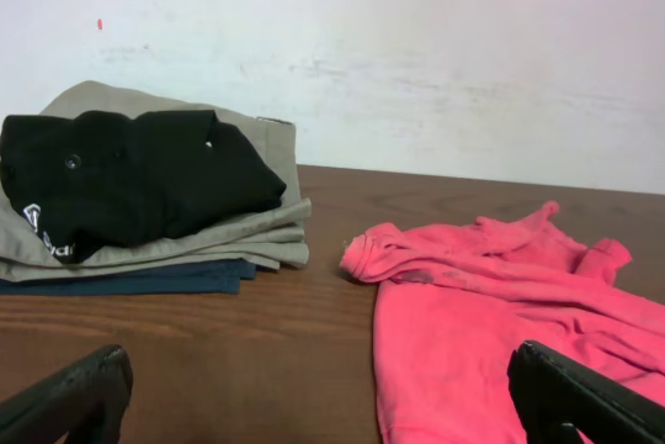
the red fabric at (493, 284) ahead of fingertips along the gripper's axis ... 254mm
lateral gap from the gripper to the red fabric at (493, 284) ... right by 168mm
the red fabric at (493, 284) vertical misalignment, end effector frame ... down by 154mm
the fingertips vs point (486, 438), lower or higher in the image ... higher
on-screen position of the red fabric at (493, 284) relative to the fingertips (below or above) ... above
